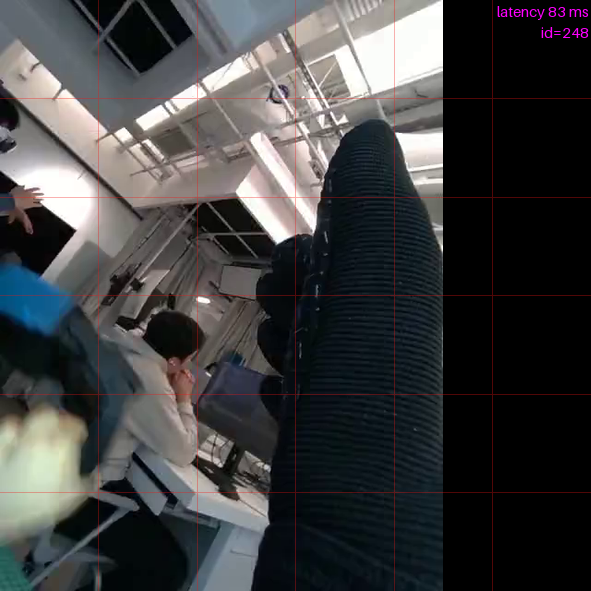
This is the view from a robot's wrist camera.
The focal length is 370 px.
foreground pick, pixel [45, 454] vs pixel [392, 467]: pixel [392, 467]
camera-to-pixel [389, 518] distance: 2.9 in
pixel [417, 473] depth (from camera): 3.0 in
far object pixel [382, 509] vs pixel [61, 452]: pixel [61, 452]
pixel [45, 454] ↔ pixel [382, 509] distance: 8.7 in
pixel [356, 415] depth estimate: 3.3 in
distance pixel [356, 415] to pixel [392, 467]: 0.5 in
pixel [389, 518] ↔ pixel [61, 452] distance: 8.6 in
